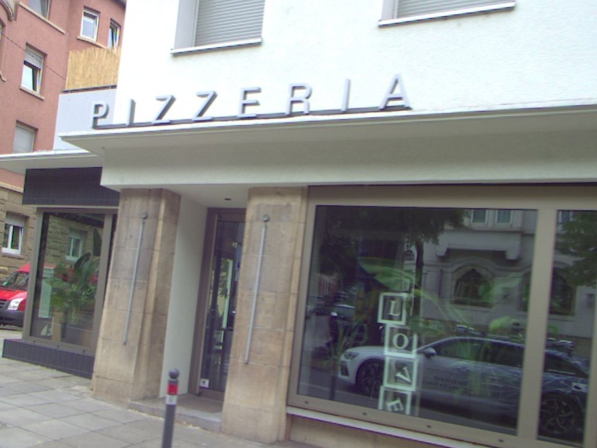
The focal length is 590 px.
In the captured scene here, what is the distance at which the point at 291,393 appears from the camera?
615 cm

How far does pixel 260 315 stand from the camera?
6.30 meters

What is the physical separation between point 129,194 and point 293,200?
2.21 meters

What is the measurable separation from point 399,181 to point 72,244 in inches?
922

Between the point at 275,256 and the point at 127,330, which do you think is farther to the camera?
the point at 127,330

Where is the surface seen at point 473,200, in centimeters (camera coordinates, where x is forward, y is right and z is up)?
(589, 158, 19)

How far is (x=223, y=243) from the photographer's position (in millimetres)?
7977

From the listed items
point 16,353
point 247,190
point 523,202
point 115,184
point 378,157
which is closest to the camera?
point 523,202

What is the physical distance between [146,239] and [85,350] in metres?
2.31

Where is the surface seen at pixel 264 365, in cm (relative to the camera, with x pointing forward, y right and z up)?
(617, -35, -144)

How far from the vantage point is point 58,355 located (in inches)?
319

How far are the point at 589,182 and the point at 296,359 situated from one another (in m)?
3.00

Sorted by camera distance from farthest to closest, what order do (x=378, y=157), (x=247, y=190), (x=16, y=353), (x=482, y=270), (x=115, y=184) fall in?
1. (x=482, y=270)
2. (x=16, y=353)
3. (x=115, y=184)
4. (x=247, y=190)
5. (x=378, y=157)

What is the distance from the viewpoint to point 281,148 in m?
6.47

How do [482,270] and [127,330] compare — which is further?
[482,270]

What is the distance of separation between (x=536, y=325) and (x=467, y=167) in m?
1.47

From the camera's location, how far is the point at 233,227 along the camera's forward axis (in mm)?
8783

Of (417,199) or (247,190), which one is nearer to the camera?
(417,199)

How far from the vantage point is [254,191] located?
21.9ft

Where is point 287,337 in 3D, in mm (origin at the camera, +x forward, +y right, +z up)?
(6188, -123, -1146)

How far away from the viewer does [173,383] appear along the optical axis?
733 centimetres

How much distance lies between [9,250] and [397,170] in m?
22.0

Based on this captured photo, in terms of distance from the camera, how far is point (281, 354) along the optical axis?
613 centimetres
